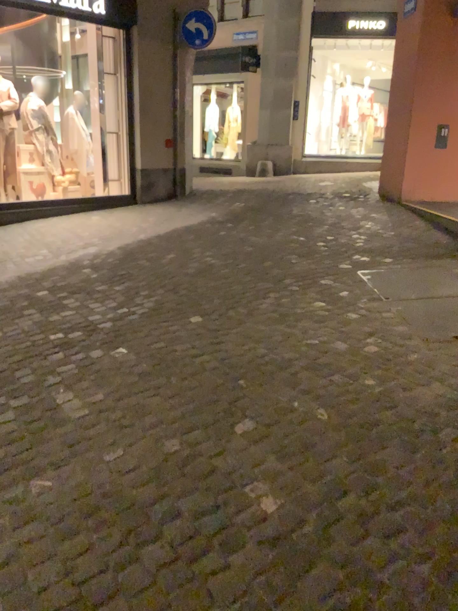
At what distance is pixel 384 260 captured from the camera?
450 centimetres

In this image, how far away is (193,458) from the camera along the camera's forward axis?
2.02 meters

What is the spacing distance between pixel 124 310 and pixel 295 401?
1724mm

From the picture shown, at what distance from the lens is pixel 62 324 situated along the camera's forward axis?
3.49 m

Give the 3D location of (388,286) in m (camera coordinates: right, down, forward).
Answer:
(1.22, -0.09, 3.87)

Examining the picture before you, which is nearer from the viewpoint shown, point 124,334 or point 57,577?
point 57,577

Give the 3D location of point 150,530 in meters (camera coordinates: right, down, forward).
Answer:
(-0.26, 0.76, 1.68)

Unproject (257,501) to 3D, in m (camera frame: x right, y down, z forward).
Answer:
(0.10, 0.70, 1.77)

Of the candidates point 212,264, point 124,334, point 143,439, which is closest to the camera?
point 143,439

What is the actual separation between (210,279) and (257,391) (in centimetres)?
192

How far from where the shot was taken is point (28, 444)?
219 cm

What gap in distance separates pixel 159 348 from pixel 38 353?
744mm

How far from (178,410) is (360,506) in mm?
948

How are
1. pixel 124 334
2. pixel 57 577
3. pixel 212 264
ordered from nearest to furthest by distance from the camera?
pixel 57 577 → pixel 124 334 → pixel 212 264

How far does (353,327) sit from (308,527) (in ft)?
5.67

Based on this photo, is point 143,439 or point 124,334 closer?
point 143,439

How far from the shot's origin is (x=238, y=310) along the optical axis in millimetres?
3564

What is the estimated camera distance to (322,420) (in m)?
2.23

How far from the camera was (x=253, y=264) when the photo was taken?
461 centimetres

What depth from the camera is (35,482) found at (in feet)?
6.40

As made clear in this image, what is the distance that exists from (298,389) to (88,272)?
2.85 meters

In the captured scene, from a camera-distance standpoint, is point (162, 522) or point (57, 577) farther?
point (162, 522)

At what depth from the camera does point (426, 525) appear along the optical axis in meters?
1.65
